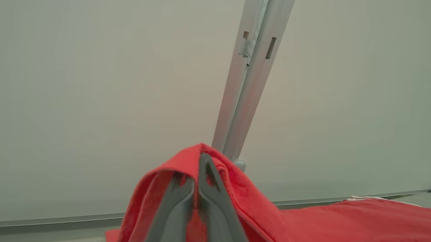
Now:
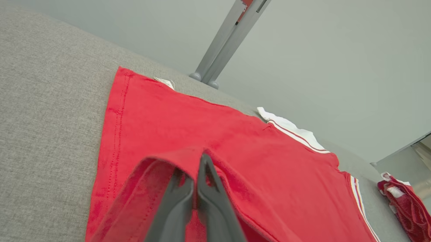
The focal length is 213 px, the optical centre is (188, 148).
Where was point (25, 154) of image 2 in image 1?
out of view
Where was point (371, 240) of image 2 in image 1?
out of view
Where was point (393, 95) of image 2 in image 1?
out of view
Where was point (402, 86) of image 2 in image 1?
out of view
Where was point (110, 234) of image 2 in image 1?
moved
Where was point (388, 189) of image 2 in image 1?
out of view
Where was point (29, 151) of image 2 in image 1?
out of view
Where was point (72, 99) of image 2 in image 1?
out of view
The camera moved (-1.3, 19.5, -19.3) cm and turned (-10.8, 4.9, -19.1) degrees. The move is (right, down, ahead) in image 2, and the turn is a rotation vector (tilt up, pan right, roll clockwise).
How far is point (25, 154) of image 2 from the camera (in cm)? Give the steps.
Match in image 1: out of view, so can't triangulate
Estimated depth ≈ 16.2 cm
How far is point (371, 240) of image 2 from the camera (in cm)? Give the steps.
Match in image 1: out of view, so can't triangulate
Estimated depth ≈ 31.1 cm
